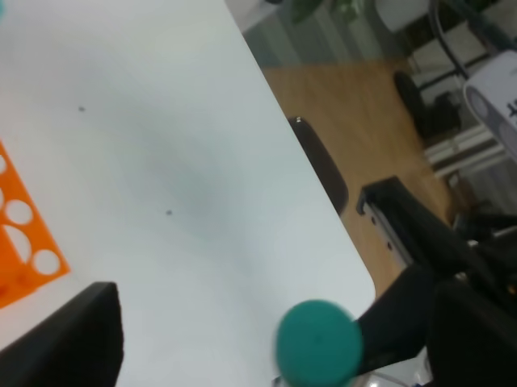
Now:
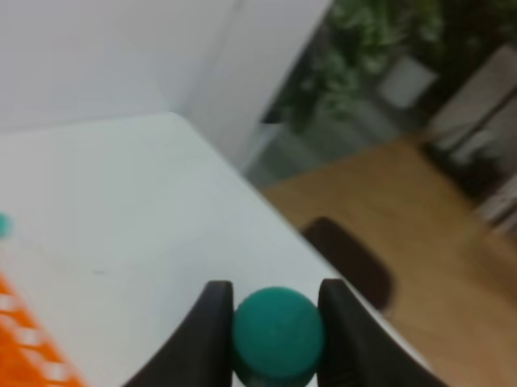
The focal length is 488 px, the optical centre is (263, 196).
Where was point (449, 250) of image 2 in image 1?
[391, 181]
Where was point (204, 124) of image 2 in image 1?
out of view
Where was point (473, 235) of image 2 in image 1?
[416, 174]
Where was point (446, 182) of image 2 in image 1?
[408, 116]
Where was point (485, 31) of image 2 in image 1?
out of view
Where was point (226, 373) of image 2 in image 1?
on the gripper
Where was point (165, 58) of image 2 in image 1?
out of view
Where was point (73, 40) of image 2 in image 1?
out of view
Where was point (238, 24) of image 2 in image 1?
out of view
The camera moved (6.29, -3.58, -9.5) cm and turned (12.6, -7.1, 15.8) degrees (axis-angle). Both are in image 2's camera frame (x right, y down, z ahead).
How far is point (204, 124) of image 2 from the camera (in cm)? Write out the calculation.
In image 1: out of view, so can't triangulate
Depth by eye ≈ 96.0 cm
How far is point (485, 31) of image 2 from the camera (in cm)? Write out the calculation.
In image 1: out of view, so can't triangulate
Depth by eye ≈ 372.6 cm
